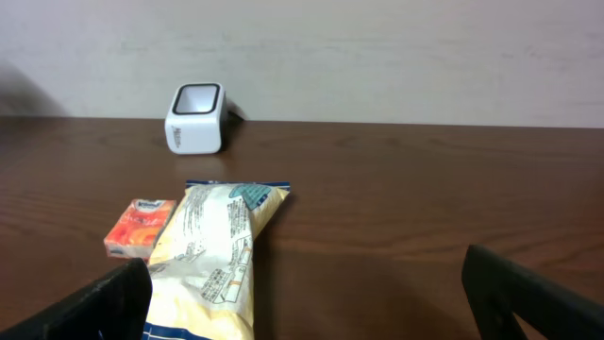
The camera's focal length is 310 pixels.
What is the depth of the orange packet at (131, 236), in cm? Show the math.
Real size: about 7.0 cm
Edge pixels: (121, 257), (151, 200)
Size in the image = sqrt((151 - 121)^2 + (257 - 200)^2) = 64 px
Depth = focal length * real size / size in the image = 310 * 7.0 / 64 = 33.9 cm
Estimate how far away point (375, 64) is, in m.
0.532
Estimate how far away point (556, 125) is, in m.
0.558
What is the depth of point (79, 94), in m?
0.620
